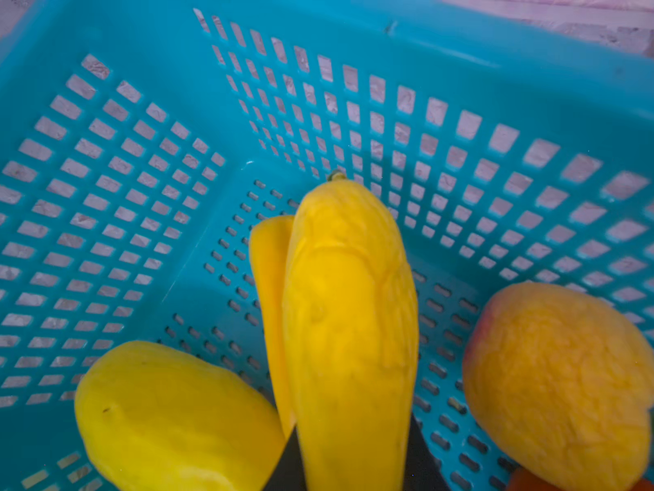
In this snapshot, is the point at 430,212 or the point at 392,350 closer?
the point at 392,350

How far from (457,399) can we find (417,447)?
0.095 m

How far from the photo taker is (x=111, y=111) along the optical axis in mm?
147

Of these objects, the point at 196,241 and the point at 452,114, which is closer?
the point at 452,114

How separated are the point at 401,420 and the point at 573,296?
8.3 centimetres

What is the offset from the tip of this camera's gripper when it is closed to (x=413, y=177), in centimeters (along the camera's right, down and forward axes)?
(2.9, -7.5, 1.8)

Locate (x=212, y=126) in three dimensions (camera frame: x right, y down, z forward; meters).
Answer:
(-0.068, -0.068, 0.173)

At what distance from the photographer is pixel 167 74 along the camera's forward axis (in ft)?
0.479

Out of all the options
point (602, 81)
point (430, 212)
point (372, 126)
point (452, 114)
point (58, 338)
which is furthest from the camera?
point (58, 338)

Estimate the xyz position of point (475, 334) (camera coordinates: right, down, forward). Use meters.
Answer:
(0.060, 0.033, 0.106)

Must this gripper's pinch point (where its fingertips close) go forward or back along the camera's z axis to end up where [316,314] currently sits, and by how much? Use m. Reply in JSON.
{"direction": "back", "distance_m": 0.030}

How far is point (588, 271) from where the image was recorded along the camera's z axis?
0.095m

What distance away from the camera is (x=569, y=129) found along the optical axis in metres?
0.061

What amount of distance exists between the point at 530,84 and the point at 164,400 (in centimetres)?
16.9

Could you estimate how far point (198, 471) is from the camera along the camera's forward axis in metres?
0.116

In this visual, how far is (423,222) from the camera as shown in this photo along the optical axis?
134mm

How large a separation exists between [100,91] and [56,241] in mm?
70

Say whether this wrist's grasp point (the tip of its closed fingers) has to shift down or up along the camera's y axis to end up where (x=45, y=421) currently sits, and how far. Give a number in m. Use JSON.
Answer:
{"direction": "down", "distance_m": 0.044}

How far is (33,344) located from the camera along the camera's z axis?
0.526 feet

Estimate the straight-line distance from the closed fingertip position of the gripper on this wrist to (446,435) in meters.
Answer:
0.078

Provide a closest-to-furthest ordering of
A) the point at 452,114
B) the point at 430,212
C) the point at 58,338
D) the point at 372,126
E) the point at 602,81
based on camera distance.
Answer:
the point at 602,81 → the point at 452,114 → the point at 372,126 → the point at 430,212 → the point at 58,338

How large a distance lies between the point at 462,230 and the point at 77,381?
0.231 metres

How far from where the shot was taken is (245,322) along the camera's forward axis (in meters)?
0.179

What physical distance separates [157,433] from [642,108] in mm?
184

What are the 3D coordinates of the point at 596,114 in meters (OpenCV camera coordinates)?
(0.060, -0.028, 0.055)

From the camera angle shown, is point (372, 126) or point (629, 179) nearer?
point (629, 179)

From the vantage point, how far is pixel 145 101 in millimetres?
147
